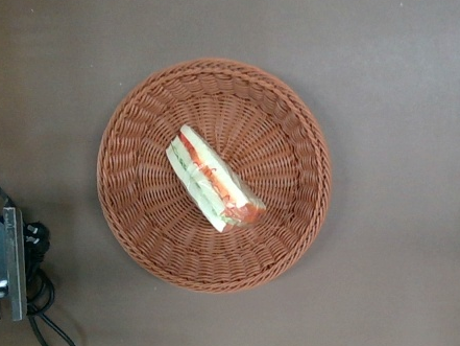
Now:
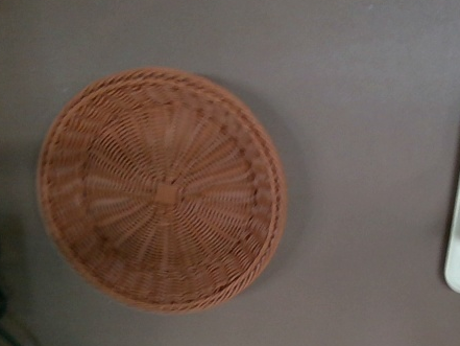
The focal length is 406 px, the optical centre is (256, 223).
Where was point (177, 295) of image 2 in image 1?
[226, 275]
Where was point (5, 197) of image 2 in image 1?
[59, 187]
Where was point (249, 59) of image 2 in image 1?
[293, 52]
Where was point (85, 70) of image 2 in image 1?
[140, 65]
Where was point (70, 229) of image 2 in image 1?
[124, 214]
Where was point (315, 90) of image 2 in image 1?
[352, 80]
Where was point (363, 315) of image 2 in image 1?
[398, 293]
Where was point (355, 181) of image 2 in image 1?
[389, 164]
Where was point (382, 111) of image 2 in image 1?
[413, 98]
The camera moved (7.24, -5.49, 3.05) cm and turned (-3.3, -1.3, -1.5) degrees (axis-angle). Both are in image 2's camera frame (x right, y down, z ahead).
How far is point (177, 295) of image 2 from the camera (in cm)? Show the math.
Same point in image 1: (226, 275)
Lens distortion: small
With the camera's turn undone = (226, 275) rotated by (3.3, 1.3, 1.5) degrees = (234, 251)
Shift in x = 234 - 177 = 57 px
Pixels from centre = 234 - 256 = -22 px
Depth = (focal length · move right - pixels from centre · move ahead) / shift = (406 · 7.24 - (-22) · 3.05) / 57 = (2939.44 - (-67.1)) / 57 = 3006.54 / 57 = 52.7 cm
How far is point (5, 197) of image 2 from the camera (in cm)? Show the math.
Same point in image 1: (59, 187)
Lens distortion: small
With the camera's turn undone = (59, 187) rotated by (3.3, 1.3, 1.5) degrees = (70, 159)
Shift in x = 70 - 5 = 65 px
Pixels from centre = 70 - 256 = -186 px
Depth = (focal length · move right - pixels from centre · move ahead) / shift = (406 · 7.24 - (-186) · 3.05) / 65 = (2939.44 - (-567.3)) / 65 = 3506.74 / 65 = 53.9 cm
